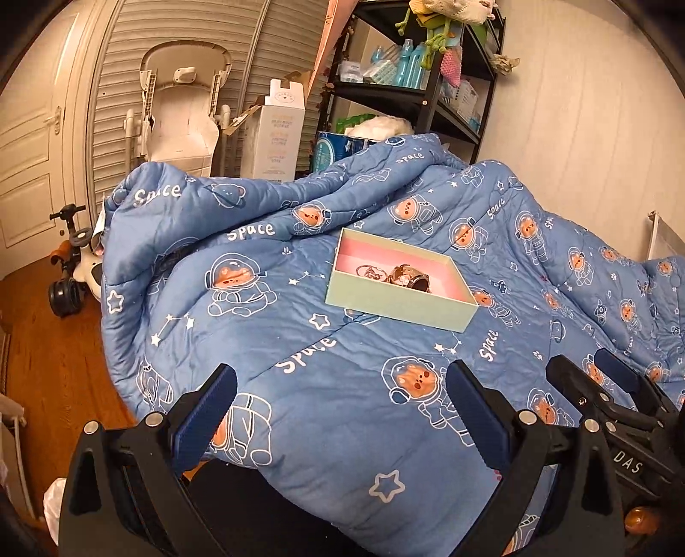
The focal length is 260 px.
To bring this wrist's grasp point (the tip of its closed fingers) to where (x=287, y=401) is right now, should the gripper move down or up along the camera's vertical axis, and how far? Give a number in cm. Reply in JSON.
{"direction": "down", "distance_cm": 5.6}

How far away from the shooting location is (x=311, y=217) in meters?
0.446

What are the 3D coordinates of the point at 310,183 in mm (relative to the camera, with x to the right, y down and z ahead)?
(-63, -210, 493)

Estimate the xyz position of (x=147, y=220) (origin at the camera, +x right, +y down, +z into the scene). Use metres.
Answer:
(-0.243, -0.085, 0.255)

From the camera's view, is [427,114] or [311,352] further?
[427,114]

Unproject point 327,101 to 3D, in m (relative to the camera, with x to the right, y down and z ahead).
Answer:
(-0.061, -0.802, 0.918)

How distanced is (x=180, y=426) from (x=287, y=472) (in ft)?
0.448

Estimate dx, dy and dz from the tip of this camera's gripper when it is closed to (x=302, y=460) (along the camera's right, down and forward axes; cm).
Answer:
(-2.8, 9.1, 3.1)

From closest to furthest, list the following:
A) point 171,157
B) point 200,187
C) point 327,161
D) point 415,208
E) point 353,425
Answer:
point 353,425
point 200,187
point 415,208
point 327,161
point 171,157

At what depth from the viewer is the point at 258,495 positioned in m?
0.166

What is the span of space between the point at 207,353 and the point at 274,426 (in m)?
0.099

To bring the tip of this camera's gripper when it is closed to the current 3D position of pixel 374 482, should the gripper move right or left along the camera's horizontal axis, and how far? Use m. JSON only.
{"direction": "right", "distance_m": 0.024}

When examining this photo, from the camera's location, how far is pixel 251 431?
6.96 inches

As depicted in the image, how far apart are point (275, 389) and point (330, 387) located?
0.156 ft

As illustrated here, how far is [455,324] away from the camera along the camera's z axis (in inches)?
13.07

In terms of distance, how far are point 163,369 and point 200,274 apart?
0.120m

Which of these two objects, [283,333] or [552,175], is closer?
[283,333]

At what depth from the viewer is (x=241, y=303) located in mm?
272

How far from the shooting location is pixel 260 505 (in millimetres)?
157

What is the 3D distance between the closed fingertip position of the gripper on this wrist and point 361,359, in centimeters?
13.7

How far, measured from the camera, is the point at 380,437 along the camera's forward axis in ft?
0.601

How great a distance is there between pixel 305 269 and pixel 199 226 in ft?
0.525

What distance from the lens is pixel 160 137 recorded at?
0.886m

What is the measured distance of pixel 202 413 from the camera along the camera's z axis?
0.075m

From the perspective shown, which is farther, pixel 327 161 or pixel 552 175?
pixel 552 175

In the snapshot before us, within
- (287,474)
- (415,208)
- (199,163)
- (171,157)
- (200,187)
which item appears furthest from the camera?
(199,163)

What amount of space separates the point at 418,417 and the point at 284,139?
0.669 meters
